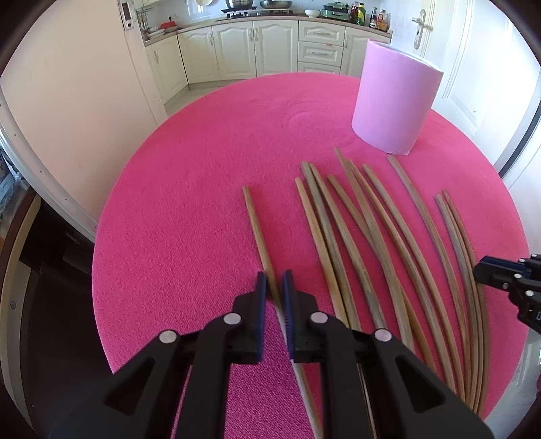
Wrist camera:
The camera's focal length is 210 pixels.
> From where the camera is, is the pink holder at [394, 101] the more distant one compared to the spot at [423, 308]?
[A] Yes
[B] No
[A] Yes
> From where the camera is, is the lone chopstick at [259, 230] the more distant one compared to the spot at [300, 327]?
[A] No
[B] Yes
[B] Yes
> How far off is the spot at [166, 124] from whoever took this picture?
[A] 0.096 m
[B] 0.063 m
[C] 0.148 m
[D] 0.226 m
[D] 0.226 m
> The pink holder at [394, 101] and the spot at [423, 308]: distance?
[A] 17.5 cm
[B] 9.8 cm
[A] 17.5 cm
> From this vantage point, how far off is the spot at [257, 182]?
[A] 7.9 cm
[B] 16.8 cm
[B] 16.8 cm
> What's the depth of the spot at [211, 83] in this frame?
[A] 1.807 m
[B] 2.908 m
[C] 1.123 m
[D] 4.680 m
[A] 1.807 m
